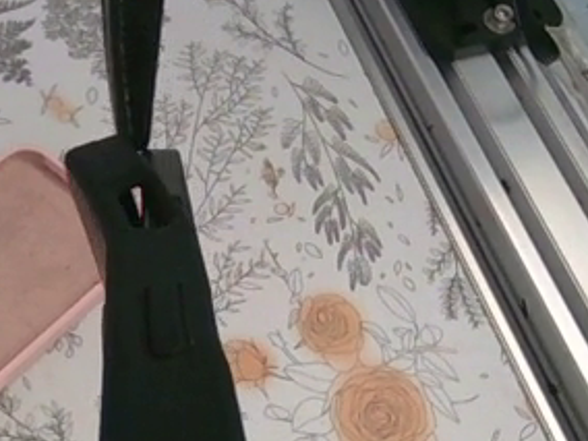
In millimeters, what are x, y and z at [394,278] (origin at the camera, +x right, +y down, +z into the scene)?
(41, 25, 389)

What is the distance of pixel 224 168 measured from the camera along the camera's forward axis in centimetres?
40.0

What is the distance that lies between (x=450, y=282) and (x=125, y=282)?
30.0cm

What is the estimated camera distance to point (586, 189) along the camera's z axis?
1.411ft

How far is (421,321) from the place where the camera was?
1.250ft

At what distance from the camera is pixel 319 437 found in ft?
1.14

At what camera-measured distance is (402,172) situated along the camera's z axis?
0.42m

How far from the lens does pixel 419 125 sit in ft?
1.42

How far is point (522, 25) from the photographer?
456 mm

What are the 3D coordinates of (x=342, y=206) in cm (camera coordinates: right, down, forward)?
(1.9, -0.6, 40.2)

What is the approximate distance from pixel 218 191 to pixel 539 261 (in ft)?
0.46

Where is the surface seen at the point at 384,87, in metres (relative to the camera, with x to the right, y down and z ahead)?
(0.040, -0.062, 0.441)

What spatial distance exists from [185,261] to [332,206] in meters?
0.29

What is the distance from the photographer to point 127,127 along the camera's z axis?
16.2cm

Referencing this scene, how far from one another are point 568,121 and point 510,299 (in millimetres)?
101

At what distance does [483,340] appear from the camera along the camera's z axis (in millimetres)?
382
